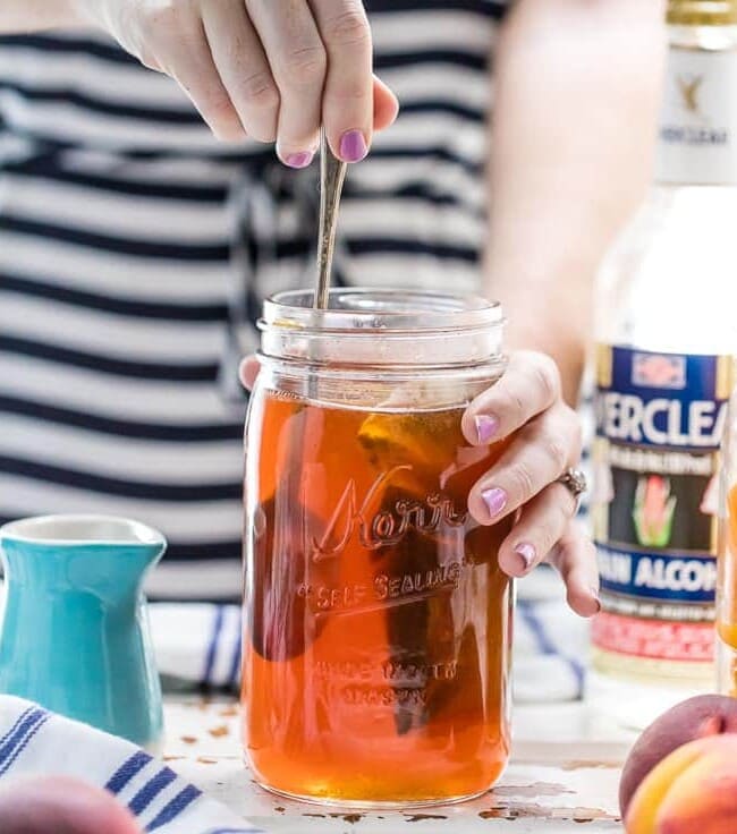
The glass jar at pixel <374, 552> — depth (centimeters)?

83.0 cm

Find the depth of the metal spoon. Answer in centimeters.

84.6 cm

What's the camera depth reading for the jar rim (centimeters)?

89.4 cm

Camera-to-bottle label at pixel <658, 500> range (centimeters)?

94.2 cm

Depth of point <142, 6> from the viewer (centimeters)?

86.7 cm

